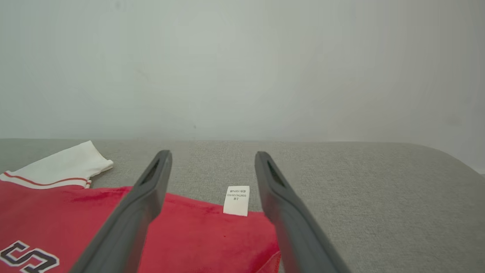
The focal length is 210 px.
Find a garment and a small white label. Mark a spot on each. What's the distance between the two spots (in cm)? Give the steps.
Garment: at (21, 223), depth ≈ 23.1 cm
Small white label: at (237, 198), depth ≈ 24.9 cm
Offset across the image ≈ 24.2 cm
Depth offset = 24.9 - 23.1 = 1.8 cm
Total distance = √(offset across the image² + depth offset²) = √(24.2² + 1.8²) = 24.3 cm
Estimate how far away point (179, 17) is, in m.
0.51
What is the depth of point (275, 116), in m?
0.62
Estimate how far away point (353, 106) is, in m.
0.58
